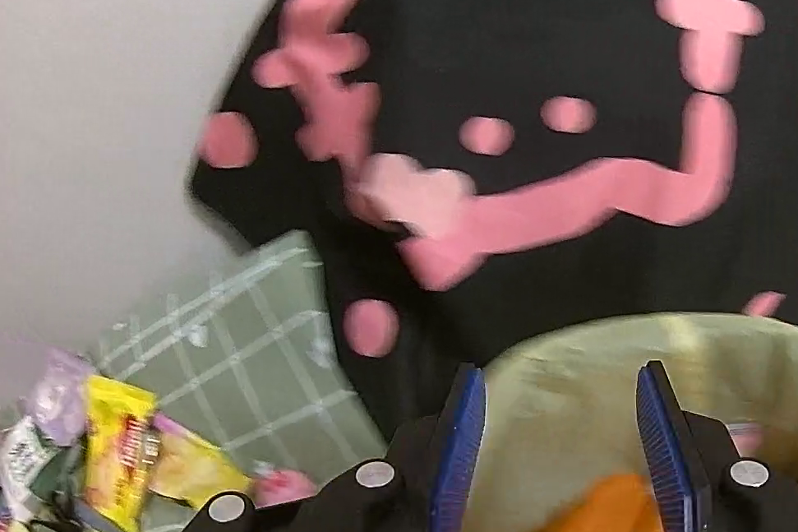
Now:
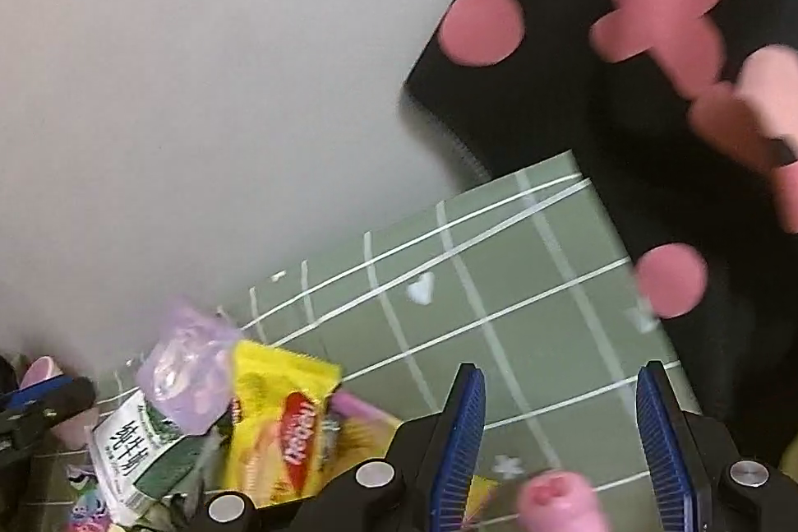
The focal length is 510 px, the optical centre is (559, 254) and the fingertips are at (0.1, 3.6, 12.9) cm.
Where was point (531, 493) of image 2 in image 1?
[268, 486]
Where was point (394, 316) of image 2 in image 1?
[185, 357]
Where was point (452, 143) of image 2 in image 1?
[224, 224]
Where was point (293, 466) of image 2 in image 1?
[127, 467]
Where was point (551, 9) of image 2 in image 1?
[272, 124]
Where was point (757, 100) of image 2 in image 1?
[373, 195]
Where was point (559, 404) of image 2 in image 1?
[286, 422]
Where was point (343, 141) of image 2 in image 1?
[150, 225]
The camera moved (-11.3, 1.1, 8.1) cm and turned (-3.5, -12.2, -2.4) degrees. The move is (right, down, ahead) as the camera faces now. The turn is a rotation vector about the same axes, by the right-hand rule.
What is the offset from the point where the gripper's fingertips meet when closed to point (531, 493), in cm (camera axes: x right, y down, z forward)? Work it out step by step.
Match in image 1: (268, 486)
Lens distortion: too large to triangulate
Depth ~ 21.0 cm
Right of the camera ~ -1.2 cm
Down from the camera ~ 10.7 cm
Offset = (right, down, depth) - fingertips = (-1.2, 10.7, 21.0) - (0.1, 3.6, 12.9) = (-1.3, 7.1, 8.1) cm
Between the fingers? no
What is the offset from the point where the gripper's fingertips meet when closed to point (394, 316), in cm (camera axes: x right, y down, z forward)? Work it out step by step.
Match in image 1: (185, 357)
Lens distortion: too large to triangulate
Depth ~ 25.0 cm
Right of the camera ~ -8.5 cm
Down from the camera ~ 3.2 cm
Offset = (right, down, depth) - fingertips = (-8.5, 3.2, 25.0) - (0.1, 3.6, 12.9) = (-8.6, -0.4, 12.1) cm
Between the fingers? no
